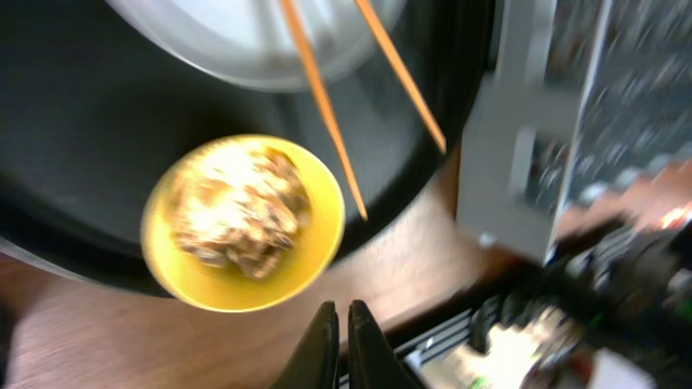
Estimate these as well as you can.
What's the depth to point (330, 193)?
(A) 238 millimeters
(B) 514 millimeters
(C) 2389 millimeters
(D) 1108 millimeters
(A) 238 millimeters
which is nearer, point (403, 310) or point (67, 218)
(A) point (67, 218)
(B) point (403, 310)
(A) point (67, 218)
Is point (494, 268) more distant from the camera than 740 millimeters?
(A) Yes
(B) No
(B) No
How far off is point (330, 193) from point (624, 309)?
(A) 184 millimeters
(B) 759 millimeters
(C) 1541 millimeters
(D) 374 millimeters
(D) 374 millimeters
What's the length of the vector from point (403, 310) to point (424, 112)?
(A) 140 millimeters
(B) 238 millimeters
(B) 238 millimeters
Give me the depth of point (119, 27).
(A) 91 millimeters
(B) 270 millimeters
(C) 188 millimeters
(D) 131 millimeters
(C) 188 millimeters
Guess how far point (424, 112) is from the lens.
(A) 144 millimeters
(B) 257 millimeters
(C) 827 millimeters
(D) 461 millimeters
(B) 257 millimeters
